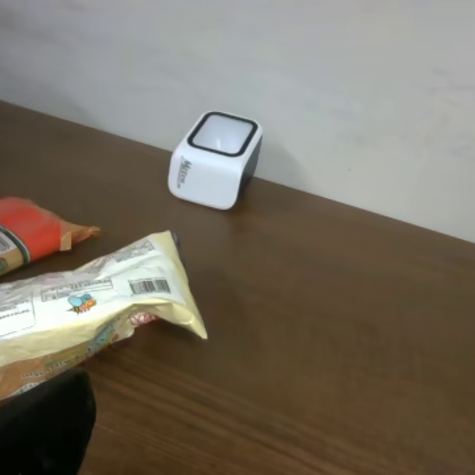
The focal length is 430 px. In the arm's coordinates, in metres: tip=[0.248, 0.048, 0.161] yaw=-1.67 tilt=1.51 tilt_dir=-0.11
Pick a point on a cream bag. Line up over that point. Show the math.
Cream bag: pixel (28, 329)
Where the gripper would land: below the image
Gap right in the image ≈ -0.141 m
Gap up in the image ≈ 0.128 m
Image right, in the arm's axes = (cos(yaw), sin(yaw)) = (cos(-1.67), sin(-1.67)) = (-0.099, -0.995)
Image up, in the arm's axes = (-sin(yaw), cos(yaw)) = (0.995, -0.099)
Move = gap right * image right + gap up * image up = -0.141 * (-0.099, -0.995) + 0.128 * (0.995, -0.099) = (0.141, 0.128) m
New position = tip + move = (0.248, 0.048) + (0.141, 0.128) = (0.389, 0.176) m
Length of the move = sqrt(0.141^2 + 0.128^2) = 0.190 m
Lined up before moving (within 0.02 m)? 0.190 >= 0.02, so no
